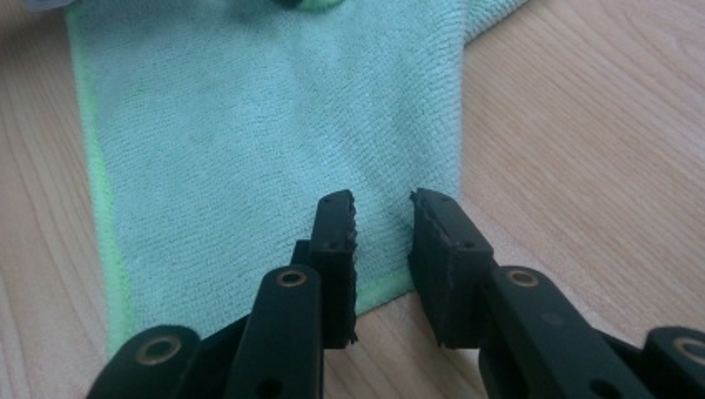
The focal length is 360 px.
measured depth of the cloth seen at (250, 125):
126 millimeters
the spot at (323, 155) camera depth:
113 millimeters
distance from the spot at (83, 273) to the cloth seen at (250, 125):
77 millimeters
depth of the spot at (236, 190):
111 millimeters
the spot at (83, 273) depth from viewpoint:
124 millimeters
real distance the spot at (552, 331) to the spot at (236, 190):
90 millimeters
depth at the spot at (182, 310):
97 millimeters
